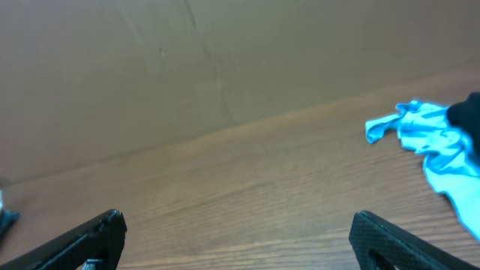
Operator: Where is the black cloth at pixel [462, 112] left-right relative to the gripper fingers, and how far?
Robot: Around 12.5 in right.
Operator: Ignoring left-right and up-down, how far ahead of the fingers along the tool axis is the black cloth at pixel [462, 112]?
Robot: 10.0 in ahead.
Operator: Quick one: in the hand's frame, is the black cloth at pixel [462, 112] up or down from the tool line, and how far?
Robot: The gripper should go 1.7 in down.
